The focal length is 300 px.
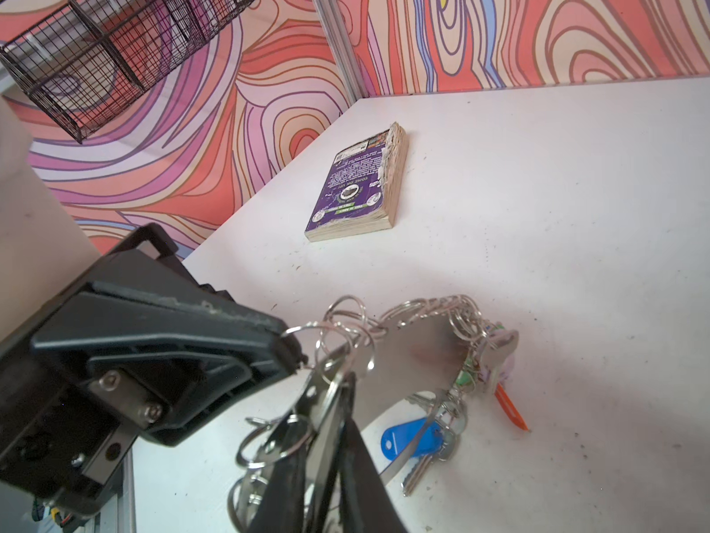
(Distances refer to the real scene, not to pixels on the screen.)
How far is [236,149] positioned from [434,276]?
0.534 meters

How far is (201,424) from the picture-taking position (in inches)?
4.23

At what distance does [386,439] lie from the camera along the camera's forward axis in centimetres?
23.1

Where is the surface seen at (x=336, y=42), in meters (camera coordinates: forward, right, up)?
(0.684, -0.047, 0.482)

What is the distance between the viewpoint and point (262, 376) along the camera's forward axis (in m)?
0.092

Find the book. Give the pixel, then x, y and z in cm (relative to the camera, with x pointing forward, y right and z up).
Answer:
[358,185], at (44.2, 0.2, 11.1)

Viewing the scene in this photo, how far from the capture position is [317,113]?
0.728 meters

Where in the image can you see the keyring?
(450,414)

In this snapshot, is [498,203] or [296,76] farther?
[296,76]

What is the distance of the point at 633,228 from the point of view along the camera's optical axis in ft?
0.912

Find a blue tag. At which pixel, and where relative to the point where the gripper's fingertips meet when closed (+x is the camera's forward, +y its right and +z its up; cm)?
[405, 436], offset (13.2, 4.8, -6.7)

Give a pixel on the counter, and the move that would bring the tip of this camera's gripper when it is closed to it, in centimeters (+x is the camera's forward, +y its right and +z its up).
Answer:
(600, 207), offset (20.9, 23.3, 10.0)

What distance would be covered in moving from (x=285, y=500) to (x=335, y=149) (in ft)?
2.029

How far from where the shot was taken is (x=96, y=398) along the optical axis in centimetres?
9.5

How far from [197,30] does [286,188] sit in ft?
0.952

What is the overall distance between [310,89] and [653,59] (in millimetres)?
570

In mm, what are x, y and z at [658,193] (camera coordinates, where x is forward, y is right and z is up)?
(290, 255, 59)

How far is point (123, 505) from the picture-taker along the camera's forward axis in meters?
0.287

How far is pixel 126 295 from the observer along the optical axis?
0.094m

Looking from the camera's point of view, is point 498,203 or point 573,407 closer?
point 573,407

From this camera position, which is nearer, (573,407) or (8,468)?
(8,468)
